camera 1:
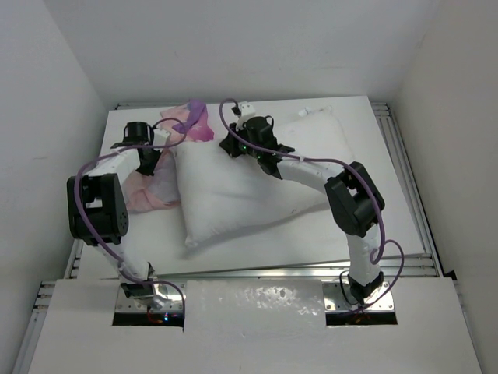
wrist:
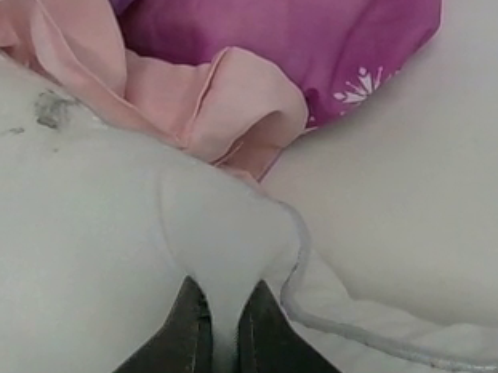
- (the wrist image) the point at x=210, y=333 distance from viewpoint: 4.2 in
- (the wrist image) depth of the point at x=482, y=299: 10.7 in
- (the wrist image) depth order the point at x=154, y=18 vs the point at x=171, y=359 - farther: the point at x=154, y=18
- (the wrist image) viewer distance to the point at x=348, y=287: 11.5 in
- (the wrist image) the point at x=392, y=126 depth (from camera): 12.3 in
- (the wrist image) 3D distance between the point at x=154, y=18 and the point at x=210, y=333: 9.1 in
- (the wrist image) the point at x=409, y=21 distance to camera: 12.2 in
